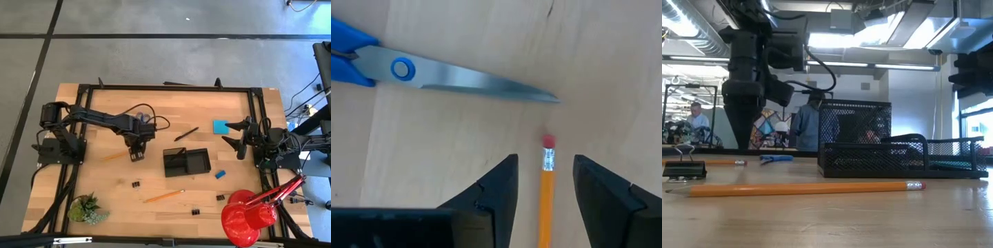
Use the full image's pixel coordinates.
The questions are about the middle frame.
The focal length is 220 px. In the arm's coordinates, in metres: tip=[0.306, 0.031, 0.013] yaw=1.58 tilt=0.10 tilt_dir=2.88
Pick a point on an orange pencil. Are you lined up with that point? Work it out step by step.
Orange pencil: pixel (545, 196)
Going straight down, the gripper lands at: (542, 152)
Gap right in the picture ≈ 0.003 m
Gap up in the picture ≈ -0.028 m
Picture right, in the arm's axes = (cos(yaw), sin(yaw)) = (cos(1.58), sin(1.58)) = (-0.009, 1.000)
Picture up, in the arm's axes = (-sin(yaw), cos(yaw)) = (-1.000, -0.009)
Move = gap right × picture right + gap up × picture up = 0.003 × (-0.009, 1.000) + (-0.028) × (-1.000, -0.009) = (0.028, 0.003) m
Goal = tip + move = (0.306, 0.031) + (0.028, 0.003) = (0.334, 0.034) m
Distance to move = √(0.028² + 0.003²) = 0.028 m
Lined up (within 0.02 m)? 0.028 ≥ 0.02, so no
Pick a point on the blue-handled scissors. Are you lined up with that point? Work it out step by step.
Blue-handled scissors: pixel (440, 69)
Going straight down, the gripper lands at: (542, 152)
Gap right in the picture ≈ -0.052 m
Gap up in the picture ≈ 0.046 m
Picture right, in the arm's axes = (cos(yaw), sin(yaw)) = (cos(1.58), sin(1.58)) = (-0.009, 1.000)
Picture up, in the arm's axes = (-sin(yaw), cos(yaw)) = (-1.000, -0.009)
Move = gap right × picture right + gap up × picture up = -0.052 × (-0.009, 1.000) + 0.046 × (-1.000, -0.009) = (-0.046, -0.052) m
Goal = tip + move = (0.306, 0.031) + (-0.046, -0.052) = (0.260, -0.021) m
Distance to move = √((-0.046)² + (-0.052)²) = 0.069 m
Lined up (within 0.02 m)? 0.069 ≥ 0.02, so no
